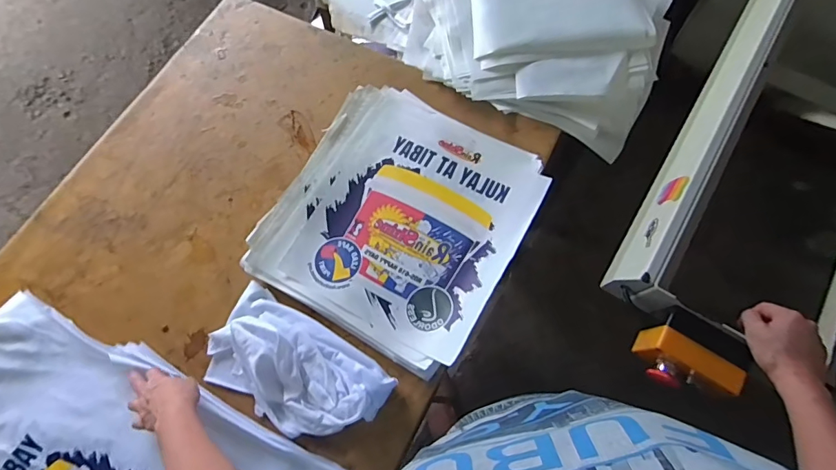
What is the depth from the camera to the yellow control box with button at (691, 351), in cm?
58.8
